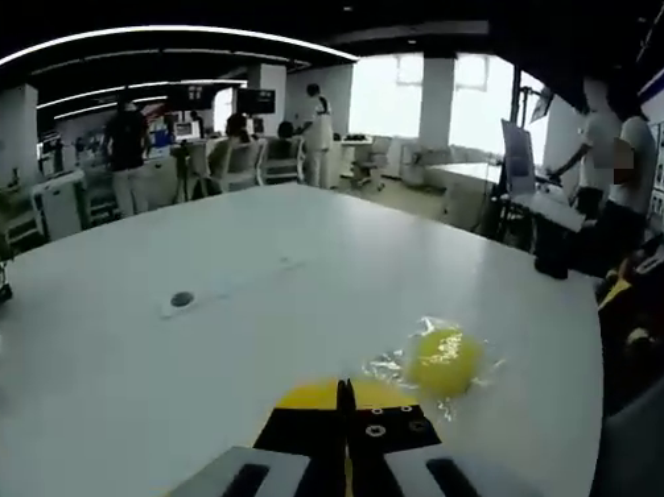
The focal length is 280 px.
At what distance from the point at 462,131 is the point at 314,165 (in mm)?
2751

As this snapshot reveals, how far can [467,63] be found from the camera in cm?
371.4

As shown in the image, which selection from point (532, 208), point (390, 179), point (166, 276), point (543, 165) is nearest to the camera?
point (166, 276)

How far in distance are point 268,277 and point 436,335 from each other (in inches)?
11.77

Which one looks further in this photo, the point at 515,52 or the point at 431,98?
the point at 431,98

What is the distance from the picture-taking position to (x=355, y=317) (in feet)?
1.284

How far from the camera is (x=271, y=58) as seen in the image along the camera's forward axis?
523.0 centimetres

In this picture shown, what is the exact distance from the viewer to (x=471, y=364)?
0.259 metres

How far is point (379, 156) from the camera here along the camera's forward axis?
4551 millimetres

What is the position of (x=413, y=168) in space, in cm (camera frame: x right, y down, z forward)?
(146.4, -145.4, 474.5)

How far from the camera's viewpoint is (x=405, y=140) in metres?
4.826

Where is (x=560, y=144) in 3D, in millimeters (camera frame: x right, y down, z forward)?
(3509, -1627, 3020)

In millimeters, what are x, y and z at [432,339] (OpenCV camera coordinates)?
(114, 104, 293)

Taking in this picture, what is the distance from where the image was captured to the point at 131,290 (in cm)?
40.3

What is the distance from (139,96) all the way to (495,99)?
7.499m

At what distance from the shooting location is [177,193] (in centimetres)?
276.2

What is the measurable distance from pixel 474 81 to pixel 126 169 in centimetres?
519.1

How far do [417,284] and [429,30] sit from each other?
176.02 inches

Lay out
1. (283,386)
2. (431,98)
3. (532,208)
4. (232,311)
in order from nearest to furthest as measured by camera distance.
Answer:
(283,386) → (232,311) → (532,208) → (431,98)

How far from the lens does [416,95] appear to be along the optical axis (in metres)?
4.537

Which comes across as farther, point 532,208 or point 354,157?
point 354,157

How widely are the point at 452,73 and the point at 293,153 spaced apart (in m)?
3.413
